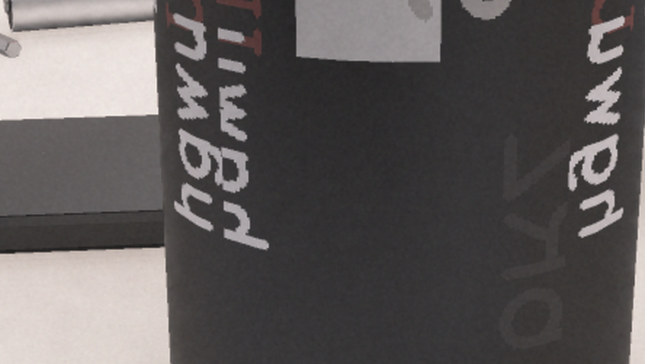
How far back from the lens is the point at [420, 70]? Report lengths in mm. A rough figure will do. Roughly 207mm
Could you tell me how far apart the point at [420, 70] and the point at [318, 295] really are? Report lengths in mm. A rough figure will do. Roughly 35mm
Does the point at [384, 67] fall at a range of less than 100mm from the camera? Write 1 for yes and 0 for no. 0
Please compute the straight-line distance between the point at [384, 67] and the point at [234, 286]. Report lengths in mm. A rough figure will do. Roughly 42mm
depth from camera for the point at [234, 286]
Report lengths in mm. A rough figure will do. Roughly 227mm
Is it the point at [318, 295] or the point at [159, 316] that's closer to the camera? The point at [318, 295]
